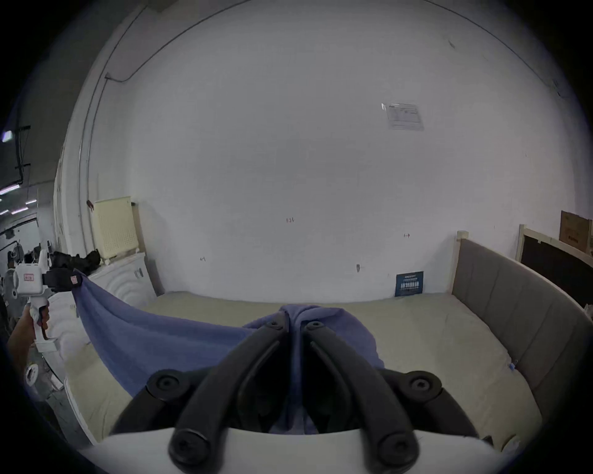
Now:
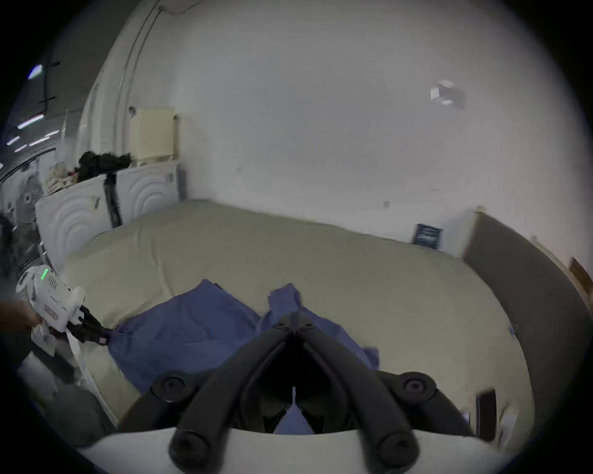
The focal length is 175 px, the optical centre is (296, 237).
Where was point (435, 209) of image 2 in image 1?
[412, 254]
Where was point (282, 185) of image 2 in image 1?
[247, 270]
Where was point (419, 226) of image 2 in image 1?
[398, 277]
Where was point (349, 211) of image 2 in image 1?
[321, 283]
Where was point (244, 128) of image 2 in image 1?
[197, 216]
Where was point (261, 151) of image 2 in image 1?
[218, 239]
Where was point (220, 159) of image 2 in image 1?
[182, 249]
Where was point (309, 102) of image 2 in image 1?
[253, 177]
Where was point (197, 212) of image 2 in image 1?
[172, 310]
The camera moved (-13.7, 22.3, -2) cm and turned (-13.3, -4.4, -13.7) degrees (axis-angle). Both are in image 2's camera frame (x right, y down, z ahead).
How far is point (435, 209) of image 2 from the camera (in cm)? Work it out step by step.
Same point in image 1: (412, 254)
Lens distortion: too large to triangulate
Depth ~ 80.5 cm
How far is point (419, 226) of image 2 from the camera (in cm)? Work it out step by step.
Same point in image 1: (398, 277)
Lens distortion: too large to triangulate
Depth ~ 87.5 cm
